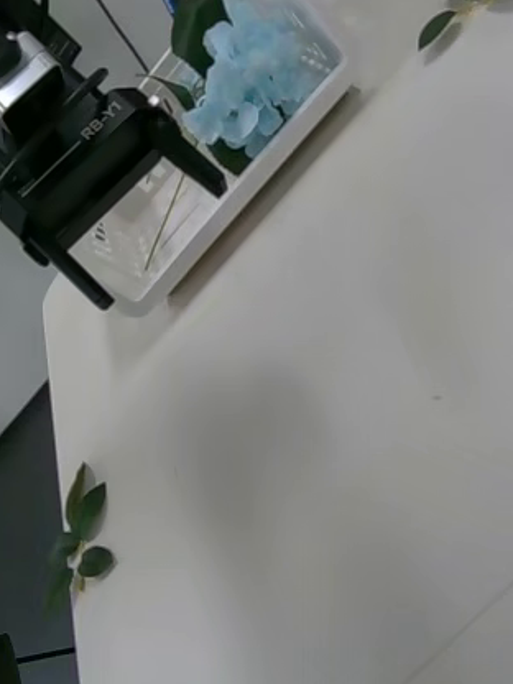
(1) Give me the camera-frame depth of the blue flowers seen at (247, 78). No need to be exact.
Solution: 632 mm.
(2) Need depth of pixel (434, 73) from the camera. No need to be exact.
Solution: 563 mm.
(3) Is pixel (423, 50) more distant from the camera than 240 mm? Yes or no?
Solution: Yes.
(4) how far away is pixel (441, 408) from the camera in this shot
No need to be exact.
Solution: 387 mm.
